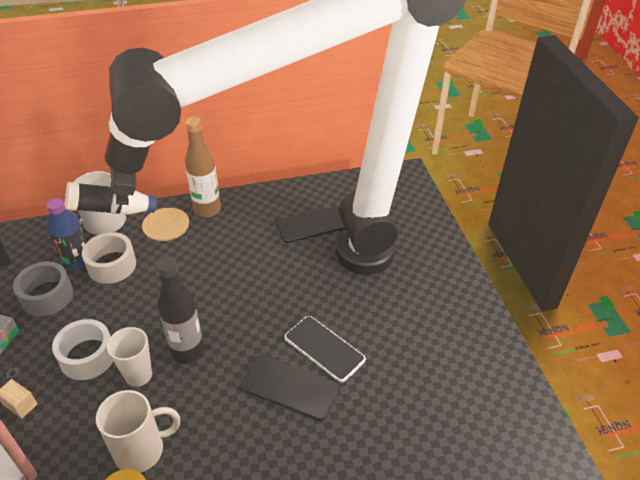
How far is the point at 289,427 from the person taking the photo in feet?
3.476

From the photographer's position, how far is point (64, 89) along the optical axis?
1.494m

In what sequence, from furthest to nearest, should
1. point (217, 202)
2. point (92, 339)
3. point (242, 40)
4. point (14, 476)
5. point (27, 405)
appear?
point (217, 202) > point (92, 339) > point (27, 405) > point (14, 476) > point (242, 40)

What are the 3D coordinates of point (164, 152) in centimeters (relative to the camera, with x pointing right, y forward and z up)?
(-40.5, 168.2, 22.8)

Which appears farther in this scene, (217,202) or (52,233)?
(217,202)

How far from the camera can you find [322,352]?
3.784 feet

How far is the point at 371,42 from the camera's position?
5.258 feet

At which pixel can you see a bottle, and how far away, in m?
(65, 234), 1.235 m

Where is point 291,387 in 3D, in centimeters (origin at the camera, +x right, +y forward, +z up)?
(-4.9, 110.3, -25.2)

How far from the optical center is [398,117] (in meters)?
1.063

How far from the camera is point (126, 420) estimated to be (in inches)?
40.36

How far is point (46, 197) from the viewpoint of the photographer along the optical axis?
169.1cm

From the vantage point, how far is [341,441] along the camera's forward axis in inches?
41.05

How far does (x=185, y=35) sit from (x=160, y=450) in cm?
92.0

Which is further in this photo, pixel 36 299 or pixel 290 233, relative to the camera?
pixel 290 233

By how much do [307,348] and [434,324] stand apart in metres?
0.245

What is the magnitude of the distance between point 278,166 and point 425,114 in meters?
1.642

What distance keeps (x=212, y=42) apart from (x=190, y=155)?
17.48 inches
